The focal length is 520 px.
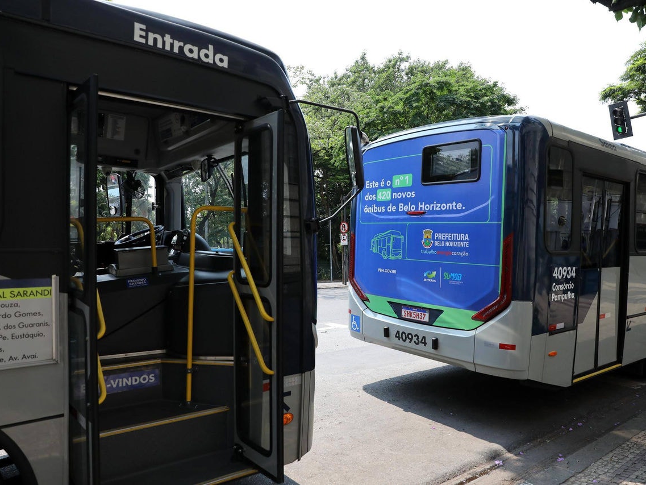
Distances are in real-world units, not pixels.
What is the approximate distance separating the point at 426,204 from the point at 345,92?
2636 centimetres

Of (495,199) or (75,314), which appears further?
(495,199)

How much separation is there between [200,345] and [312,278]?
41.2 inches

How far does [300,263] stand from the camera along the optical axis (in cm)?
337

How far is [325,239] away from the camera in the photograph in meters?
29.5

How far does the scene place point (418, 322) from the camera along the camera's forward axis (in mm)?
5643

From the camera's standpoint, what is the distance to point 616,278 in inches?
239

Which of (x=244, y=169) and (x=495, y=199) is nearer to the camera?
(x=244, y=169)

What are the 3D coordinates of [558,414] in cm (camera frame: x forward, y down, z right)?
(554, 185, 253)

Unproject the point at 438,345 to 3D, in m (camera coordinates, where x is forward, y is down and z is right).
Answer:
(5.37, 1.07, 1.20)

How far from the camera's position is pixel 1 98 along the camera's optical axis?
2354mm

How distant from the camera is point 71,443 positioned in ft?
8.59

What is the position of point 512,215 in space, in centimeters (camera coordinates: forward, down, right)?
(484, -25, 178)

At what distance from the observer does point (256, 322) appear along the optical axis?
3428 millimetres

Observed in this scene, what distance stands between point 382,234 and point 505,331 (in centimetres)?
192

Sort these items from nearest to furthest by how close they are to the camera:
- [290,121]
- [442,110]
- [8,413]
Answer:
[8,413], [290,121], [442,110]

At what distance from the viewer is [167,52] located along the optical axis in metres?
2.89

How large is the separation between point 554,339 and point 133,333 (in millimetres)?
3900

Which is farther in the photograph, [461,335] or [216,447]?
[461,335]

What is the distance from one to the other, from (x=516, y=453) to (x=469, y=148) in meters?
2.90

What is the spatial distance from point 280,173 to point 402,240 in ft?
9.88

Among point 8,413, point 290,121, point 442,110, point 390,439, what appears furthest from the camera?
point 442,110

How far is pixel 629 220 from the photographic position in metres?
6.21
